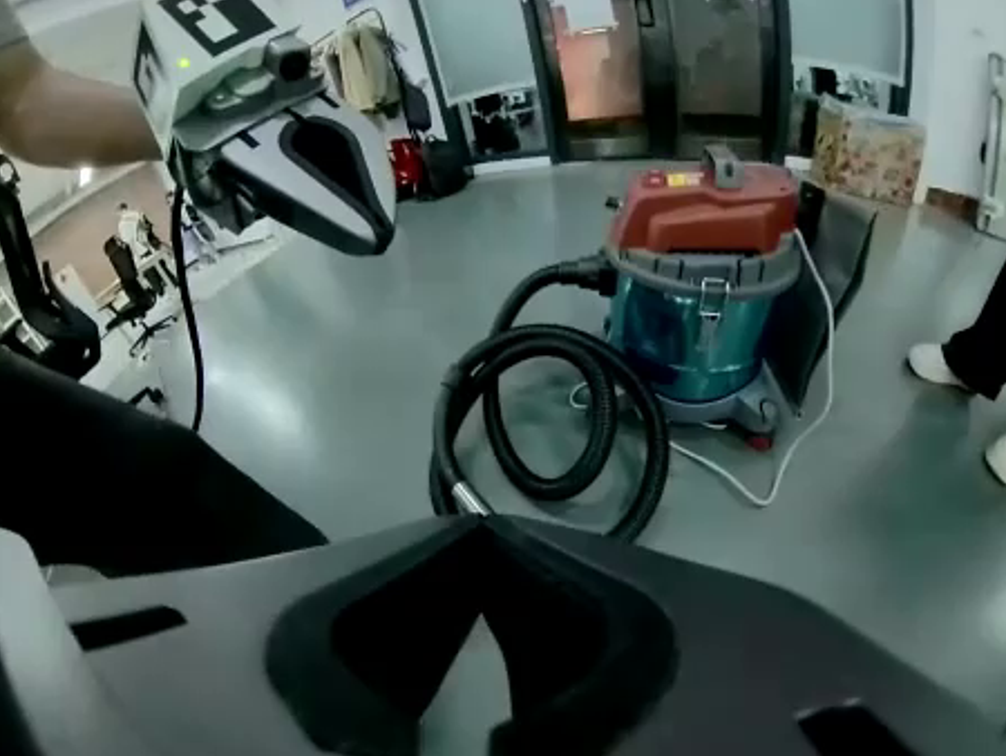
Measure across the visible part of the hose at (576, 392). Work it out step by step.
Physical size ≈ 38.6 cm
Edges: (447, 374), (660, 405)
Size in pixels = √((660 - 447)² + (405 - 374)²) = 215 px
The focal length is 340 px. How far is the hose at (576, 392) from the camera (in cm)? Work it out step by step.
Depth = focal length · physical size / size in pixels = 340 · 38.6 / 215 = 61.0 cm
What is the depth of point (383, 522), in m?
0.615
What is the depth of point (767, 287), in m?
0.373
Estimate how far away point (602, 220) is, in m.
1.491
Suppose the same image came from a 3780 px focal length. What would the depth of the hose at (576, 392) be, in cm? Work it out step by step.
Depth = focal length · physical size / size in pixels = 3780 · 38.6 / 215 = 678.6 cm
